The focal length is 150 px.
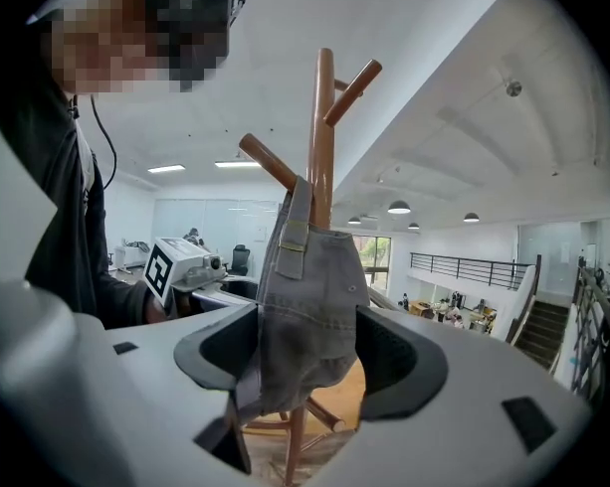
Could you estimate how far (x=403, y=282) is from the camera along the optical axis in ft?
22.896

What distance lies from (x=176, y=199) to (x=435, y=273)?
1061.6cm

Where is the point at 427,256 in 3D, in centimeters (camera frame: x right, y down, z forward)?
(602.4, 70.2, 624.9)

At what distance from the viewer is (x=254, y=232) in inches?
153.42

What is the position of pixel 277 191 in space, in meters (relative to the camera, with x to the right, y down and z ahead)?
(-0.762, -1.427, 3.943)

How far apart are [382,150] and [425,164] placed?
3.405 meters

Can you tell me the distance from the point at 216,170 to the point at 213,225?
1.617 meters

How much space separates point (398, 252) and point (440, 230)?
7.511ft

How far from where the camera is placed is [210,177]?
12.164ft

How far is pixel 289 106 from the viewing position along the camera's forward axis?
205.4 cm

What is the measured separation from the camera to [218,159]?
12.137 feet

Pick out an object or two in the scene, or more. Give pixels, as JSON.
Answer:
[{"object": "brown wooden coat stand", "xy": [325, 134]}, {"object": "faded grey cotton cap", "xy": [308, 282]}]

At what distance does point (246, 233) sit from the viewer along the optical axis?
387.1cm

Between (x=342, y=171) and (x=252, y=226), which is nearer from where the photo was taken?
(x=342, y=171)

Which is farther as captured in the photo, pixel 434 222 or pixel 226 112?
pixel 434 222

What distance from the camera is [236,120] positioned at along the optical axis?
7.644 ft

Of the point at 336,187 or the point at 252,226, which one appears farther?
the point at 252,226

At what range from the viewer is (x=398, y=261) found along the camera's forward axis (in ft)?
22.756
